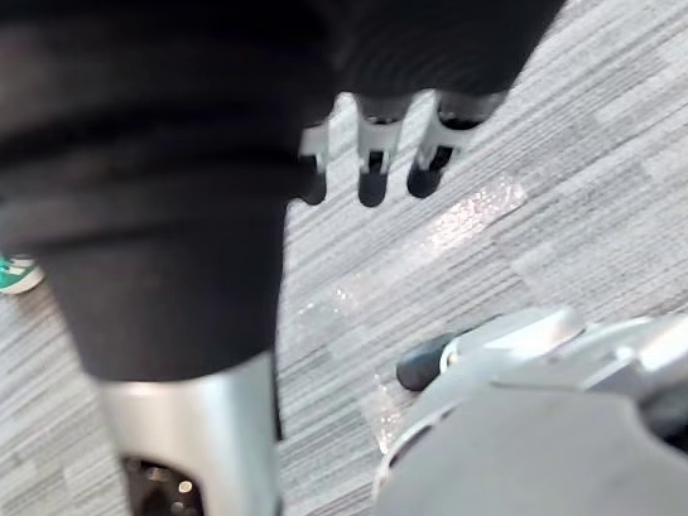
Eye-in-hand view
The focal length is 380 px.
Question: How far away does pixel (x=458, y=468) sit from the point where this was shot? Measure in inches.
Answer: 6.4in

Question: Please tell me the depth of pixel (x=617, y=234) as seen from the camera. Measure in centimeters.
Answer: 55.5cm

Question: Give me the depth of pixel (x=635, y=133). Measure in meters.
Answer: 0.578m

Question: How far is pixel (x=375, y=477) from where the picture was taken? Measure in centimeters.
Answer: 56.5cm

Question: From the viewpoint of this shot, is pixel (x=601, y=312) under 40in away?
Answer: yes

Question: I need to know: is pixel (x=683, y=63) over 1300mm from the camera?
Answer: no

